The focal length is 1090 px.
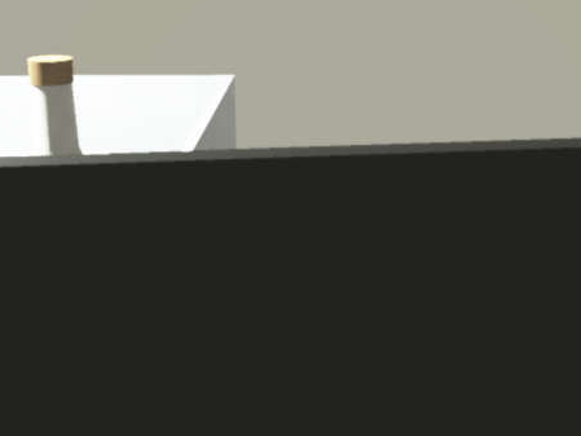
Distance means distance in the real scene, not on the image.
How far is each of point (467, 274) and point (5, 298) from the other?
20.9 centimetres

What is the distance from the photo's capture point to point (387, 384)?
516 mm

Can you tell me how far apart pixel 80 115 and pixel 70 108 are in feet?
1.541

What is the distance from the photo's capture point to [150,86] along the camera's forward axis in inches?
48.13

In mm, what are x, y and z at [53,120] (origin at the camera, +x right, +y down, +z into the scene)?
(-165, -68, 768)

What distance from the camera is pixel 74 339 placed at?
1.629 ft

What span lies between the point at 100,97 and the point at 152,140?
0.074 metres

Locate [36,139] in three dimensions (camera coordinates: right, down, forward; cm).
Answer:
(-17.8, -5.6, 77.5)

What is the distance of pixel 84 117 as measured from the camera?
4.052 feet

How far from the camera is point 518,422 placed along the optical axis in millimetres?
528

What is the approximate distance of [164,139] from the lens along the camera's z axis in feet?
4.065

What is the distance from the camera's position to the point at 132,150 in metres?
1.244

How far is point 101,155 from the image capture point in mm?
489

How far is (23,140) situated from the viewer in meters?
1.245

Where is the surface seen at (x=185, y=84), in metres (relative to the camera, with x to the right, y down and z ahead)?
(-0.117, -0.149, 1.221)
